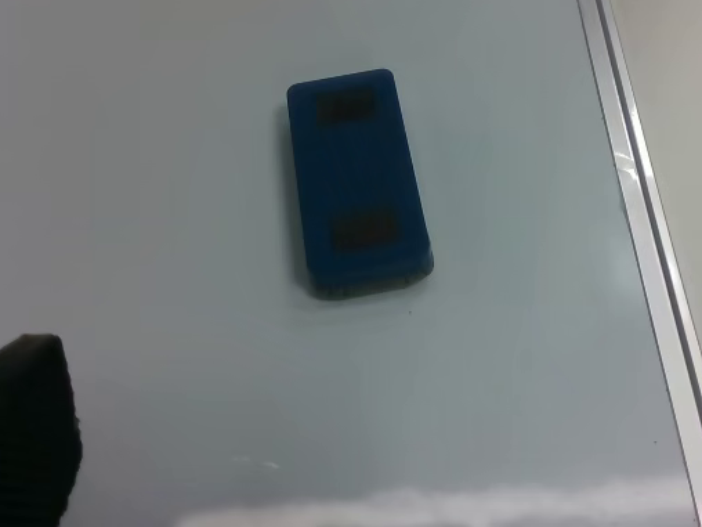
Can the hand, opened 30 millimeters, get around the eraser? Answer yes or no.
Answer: no
